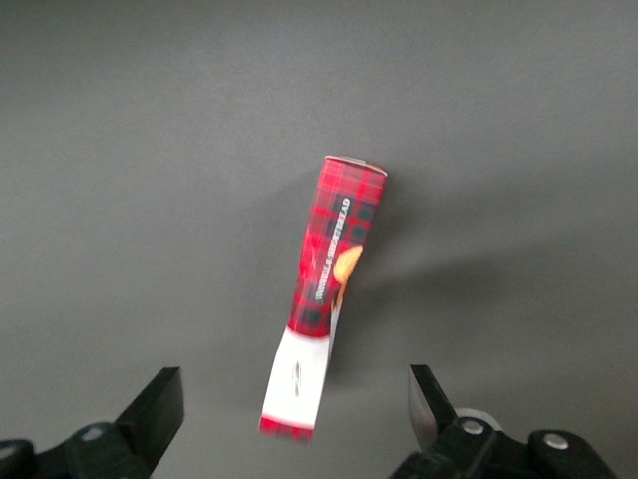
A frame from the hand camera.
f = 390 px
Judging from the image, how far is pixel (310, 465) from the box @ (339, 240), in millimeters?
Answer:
286 mm.
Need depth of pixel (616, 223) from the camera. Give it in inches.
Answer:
13.2 in.
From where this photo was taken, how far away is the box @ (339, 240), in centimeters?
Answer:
25.1 cm.
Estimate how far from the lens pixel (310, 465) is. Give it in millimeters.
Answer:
409 mm.
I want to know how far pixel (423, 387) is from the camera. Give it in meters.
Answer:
0.126 m.
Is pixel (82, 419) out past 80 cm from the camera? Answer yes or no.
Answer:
No.
